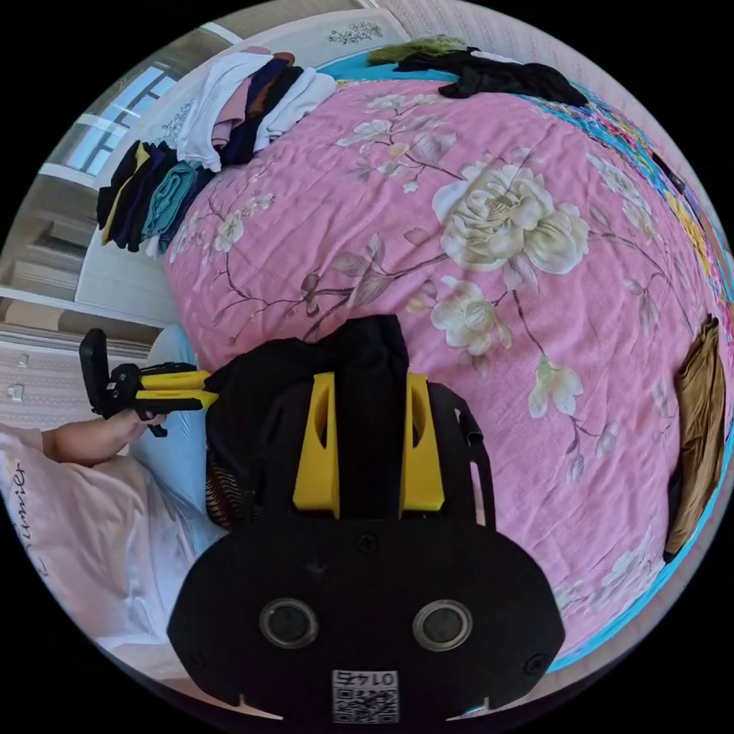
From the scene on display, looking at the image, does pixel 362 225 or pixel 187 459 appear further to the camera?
pixel 187 459

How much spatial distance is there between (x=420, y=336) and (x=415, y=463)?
11.6 cm

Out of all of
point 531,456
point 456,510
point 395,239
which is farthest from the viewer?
point 395,239

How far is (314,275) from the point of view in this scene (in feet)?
0.68

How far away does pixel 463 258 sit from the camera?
0.535ft

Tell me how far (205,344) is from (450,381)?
33.3 cm

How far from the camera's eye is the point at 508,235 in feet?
0.48

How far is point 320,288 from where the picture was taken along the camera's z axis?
20.4 cm

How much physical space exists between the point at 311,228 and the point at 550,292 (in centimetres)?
26.0

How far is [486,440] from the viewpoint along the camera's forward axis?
140 millimetres

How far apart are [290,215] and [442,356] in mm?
263

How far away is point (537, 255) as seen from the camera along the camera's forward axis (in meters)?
0.14

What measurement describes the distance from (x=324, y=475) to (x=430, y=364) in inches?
4.81

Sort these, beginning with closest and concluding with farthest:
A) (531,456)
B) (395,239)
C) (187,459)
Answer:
1. (531,456)
2. (395,239)
3. (187,459)

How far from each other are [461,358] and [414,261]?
98 mm

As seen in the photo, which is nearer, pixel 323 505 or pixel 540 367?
pixel 323 505

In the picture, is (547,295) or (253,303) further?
(253,303)

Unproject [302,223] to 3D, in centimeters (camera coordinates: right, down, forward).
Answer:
(-8.3, -18.9, 22.2)

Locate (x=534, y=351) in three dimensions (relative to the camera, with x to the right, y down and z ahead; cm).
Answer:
(12.6, -1.7, 13.3)

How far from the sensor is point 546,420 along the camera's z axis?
12.6 centimetres

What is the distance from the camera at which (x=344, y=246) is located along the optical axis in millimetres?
201

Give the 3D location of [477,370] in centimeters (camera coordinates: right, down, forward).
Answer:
(8.2, -0.3, 14.8)

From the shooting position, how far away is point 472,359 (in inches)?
5.93
